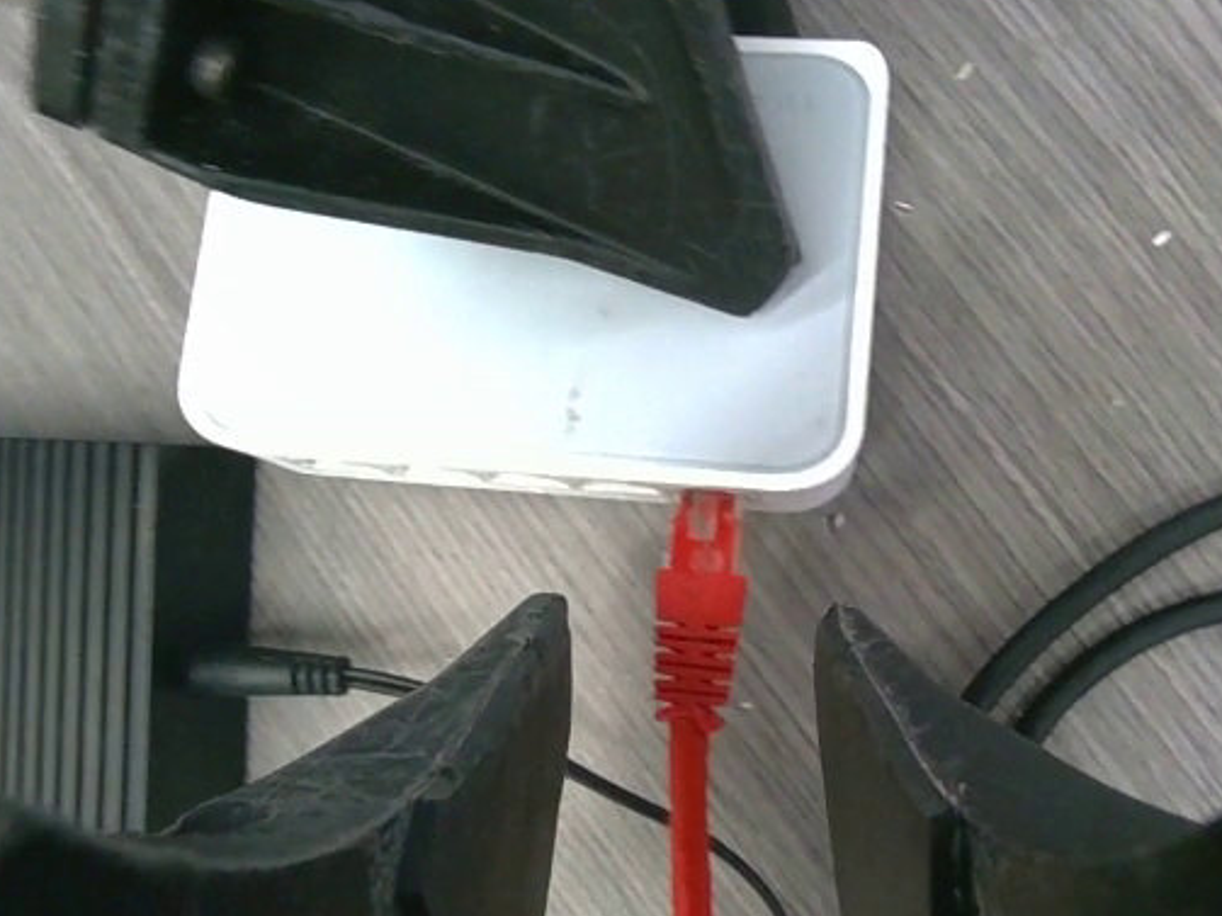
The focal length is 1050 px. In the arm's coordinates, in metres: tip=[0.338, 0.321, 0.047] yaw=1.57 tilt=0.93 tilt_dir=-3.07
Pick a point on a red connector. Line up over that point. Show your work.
Red connector: at (698, 586)
Spot straight below the gripper: (691, 628)
Offset right in the image ≈ 0.002 m
Offset up in the image ≈ 0.006 m
Image right, in the arm's axes = (cos(yaw), sin(yaw)) = (cos(1.57), sin(1.57)) = (0.001, 1.000)
Image up, in the arm's axes = (-sin(yaw), cos(yaw)) = (-1.000, 0.001)
Move = offset right × image right + offset up × image up = 0.002 × (0.001, 1.000) + 0.006 × (-1.000, 0.001) = (-0.006, 0.002) m
Target = tip + move = (0.338, 0.321) + (-0.006, 0.002) = (0.332, 0.323) m
Distance to move = √((-0.006)² + 0.002²) = 0.006 m
Lined up before moving (within 0.02 m)? 0.006 < 0.02, so yes
